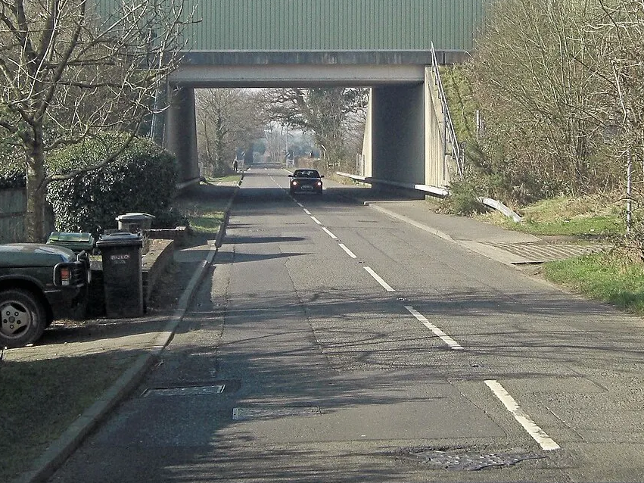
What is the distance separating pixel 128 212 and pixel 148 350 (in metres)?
14.7

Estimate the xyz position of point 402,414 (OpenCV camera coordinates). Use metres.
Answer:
(0.68, 1.44, 10.21)

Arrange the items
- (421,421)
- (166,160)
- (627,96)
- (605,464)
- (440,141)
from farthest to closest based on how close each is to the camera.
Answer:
(440,141) > (166,160) > (627,96) > (421,421) > (605,464)

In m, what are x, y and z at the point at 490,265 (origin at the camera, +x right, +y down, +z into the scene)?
(3.57, 0.49, 25.41)

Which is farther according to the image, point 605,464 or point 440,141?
point 440,141

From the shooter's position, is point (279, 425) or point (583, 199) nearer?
point (279, 425)

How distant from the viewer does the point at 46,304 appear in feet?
50.2

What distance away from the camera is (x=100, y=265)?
18090 millimetres

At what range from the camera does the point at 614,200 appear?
31159 millimetres

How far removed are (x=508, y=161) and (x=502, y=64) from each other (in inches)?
131

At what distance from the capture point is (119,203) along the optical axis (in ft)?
92.9

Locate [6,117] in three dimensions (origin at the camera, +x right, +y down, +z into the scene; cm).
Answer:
(-458, -180, 1715)

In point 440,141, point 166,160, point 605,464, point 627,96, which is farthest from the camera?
point 440,141

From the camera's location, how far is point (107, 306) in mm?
17643

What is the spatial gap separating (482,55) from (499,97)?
2583 mm

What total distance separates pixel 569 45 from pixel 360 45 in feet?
59.1

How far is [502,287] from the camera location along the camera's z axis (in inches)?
825

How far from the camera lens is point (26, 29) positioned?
54.5ft

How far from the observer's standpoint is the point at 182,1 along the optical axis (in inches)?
703

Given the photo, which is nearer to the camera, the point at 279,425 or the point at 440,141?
the point at 279,425

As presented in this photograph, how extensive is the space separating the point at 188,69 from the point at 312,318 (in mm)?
34596

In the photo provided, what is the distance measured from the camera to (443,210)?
44007 millimetres

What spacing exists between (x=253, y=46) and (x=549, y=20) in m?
18.3
